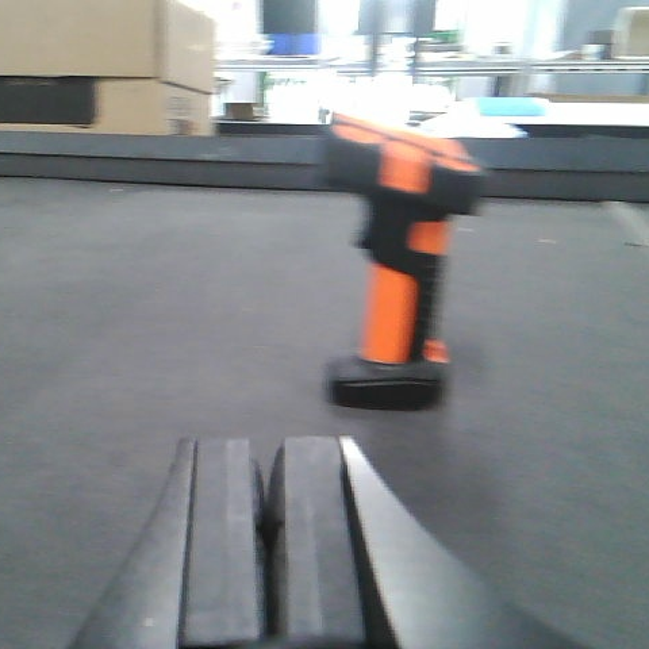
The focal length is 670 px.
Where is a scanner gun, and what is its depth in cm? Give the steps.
Location: (399, 271)
Edges: (357, 407), (409, 129)
Size in the image = √((409 - 357)² + (407 - 129)²) = 283 px
Real size ≈ 18.1 cm
Distance = focal length · real size / size in the image = 670 · 18.1 / 283 = 42.9 cm
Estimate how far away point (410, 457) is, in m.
0.39
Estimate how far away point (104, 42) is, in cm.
108.7
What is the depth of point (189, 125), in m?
1.23
